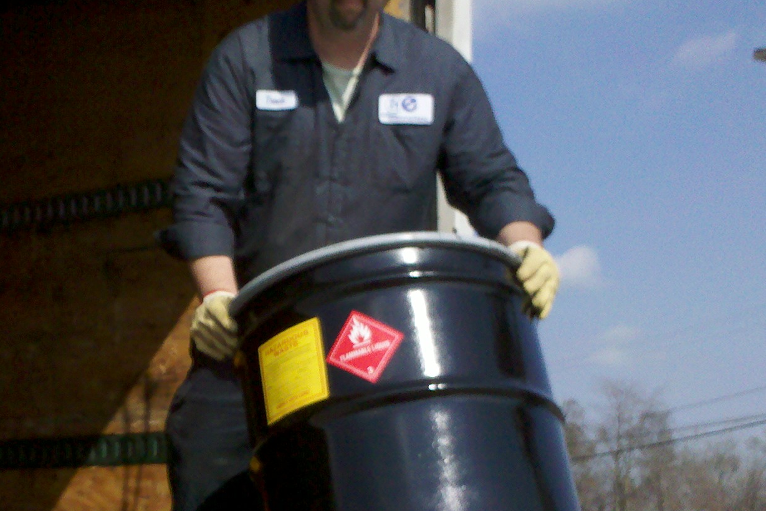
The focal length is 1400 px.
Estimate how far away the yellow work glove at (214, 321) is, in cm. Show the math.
Endpoints: (217, 291), (217, 361)
Physical span ≈ 14.1 cm
Span in the image = 361 - 291 = 70 px
Distance = focal length * physical span / span in the image = 1400 * 14.1 / 70 = 282.0 cm
